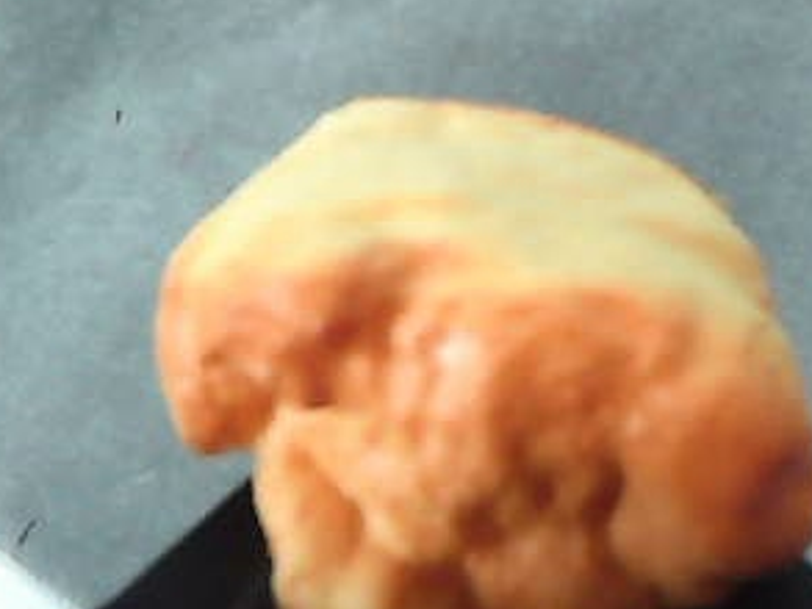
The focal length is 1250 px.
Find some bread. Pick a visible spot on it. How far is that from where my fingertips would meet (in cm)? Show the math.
Where the fingertips would meet: at (481, 451), depth: about 12.3 cm
Bread: at (491, 419), depth: about 7.8 cm
Forward = object depth - fingertip depth = 7.8 - 12.3 = -4.5 cm
Right of the fingertips: about 0.0 cm
Down from the fingertips: about -1.3 cm
Total distance = sqrt(forward^2 + right^2 + down^2) = sqrt((-4.5)^2 + 0.0^2 + (-1.3)^2) = 4.7 cm
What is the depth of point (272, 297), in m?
0.083
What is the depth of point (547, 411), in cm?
7.8
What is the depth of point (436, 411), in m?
0.078
